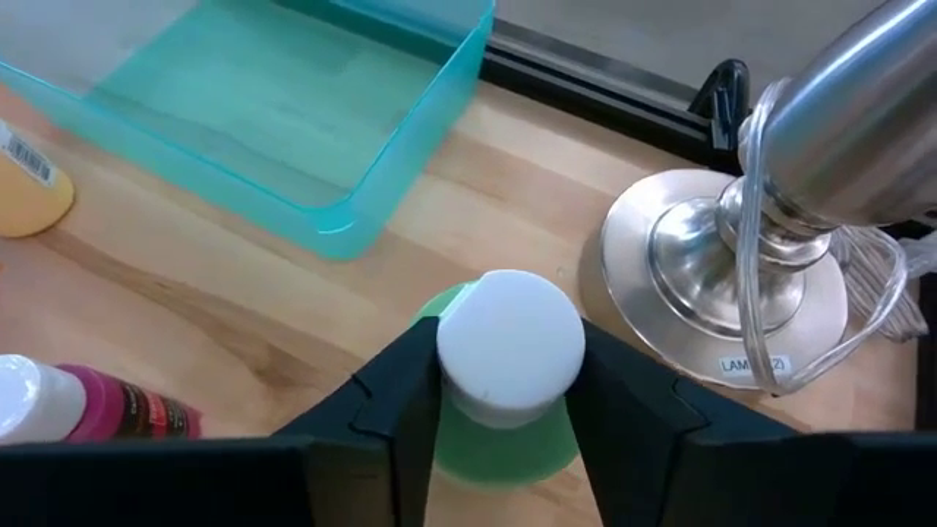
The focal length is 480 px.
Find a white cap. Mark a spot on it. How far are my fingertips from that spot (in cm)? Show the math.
Where the fingertips would meet: at (509, 339), depth ≈ 10.9 cm
White cap: at (513, 334), depth ≈ 8.8 cm
Ahead = object depth - fingertip depth = 8.8 - 10.9 = -2.1 cm
Right of the fingertips ≈ -0.1 cm
Down from the fingertips ≈ -0.4 cm
Total distance = sqrt(ahead^2 + right^2 + down^2) = sqrt((-2.1)^2 + (-0.1)^2 + (-0.4)^2) = 2.1 cm
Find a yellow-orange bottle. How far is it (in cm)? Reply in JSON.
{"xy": [37, 189], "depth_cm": 25.6}
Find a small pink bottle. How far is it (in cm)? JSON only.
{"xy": [66, 403], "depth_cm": 14.7}
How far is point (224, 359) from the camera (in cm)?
24.3
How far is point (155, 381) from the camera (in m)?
0.236
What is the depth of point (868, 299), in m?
0.240
